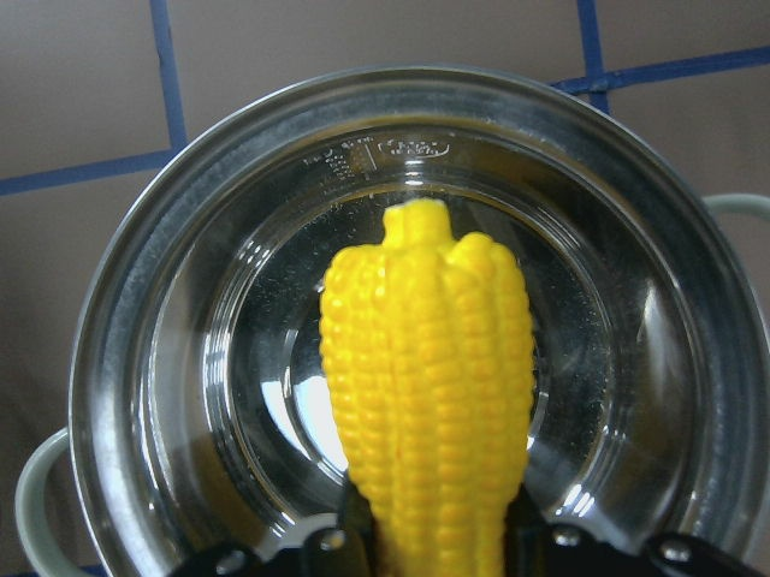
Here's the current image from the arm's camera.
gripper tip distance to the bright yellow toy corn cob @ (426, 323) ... 7.0 centimetres.
